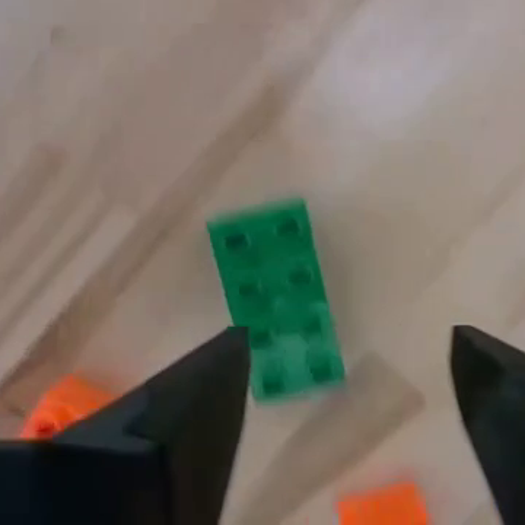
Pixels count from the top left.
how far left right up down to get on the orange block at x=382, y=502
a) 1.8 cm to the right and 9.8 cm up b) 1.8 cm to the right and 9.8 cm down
b)
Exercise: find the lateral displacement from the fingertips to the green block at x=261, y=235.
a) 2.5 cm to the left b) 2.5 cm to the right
a)
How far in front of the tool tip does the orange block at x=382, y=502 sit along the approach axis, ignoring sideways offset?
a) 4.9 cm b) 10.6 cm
a)
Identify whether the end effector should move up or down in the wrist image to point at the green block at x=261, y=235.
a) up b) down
a)
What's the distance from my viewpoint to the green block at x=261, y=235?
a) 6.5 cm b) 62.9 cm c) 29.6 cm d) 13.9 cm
d)
